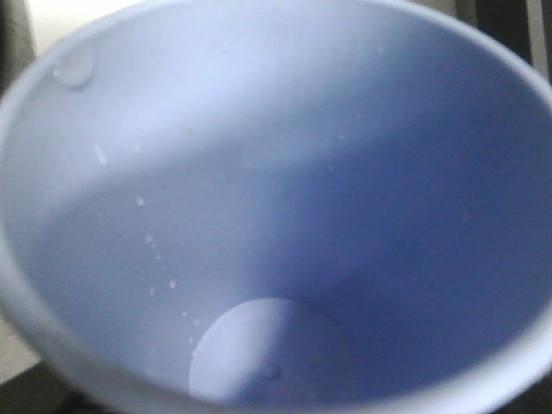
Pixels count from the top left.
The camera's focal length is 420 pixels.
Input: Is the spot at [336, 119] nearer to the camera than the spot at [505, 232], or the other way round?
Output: the spot at [505, 232]
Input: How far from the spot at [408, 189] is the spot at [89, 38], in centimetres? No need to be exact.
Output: 7 cm
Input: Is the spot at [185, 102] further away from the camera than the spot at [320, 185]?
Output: nope
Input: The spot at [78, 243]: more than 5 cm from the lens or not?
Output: yep
